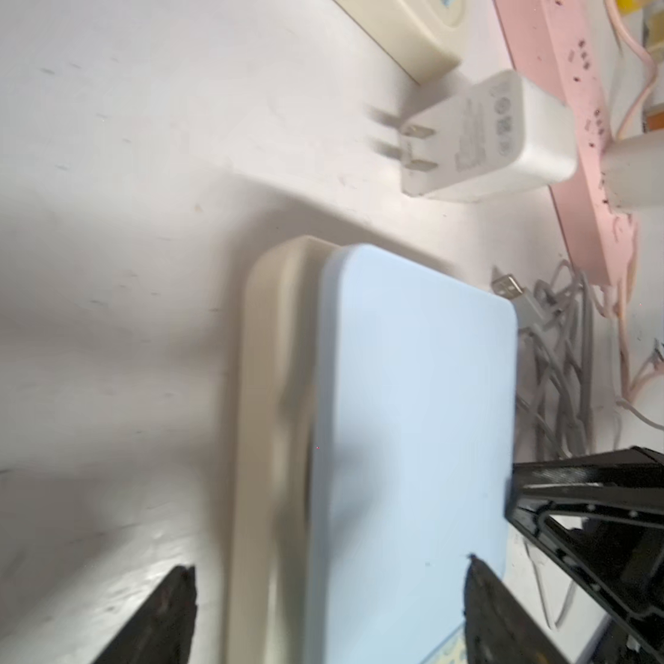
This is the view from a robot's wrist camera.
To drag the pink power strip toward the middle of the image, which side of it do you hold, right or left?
left
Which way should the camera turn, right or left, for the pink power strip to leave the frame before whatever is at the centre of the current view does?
left
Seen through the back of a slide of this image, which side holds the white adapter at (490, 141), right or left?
left
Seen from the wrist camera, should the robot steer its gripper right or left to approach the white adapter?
right
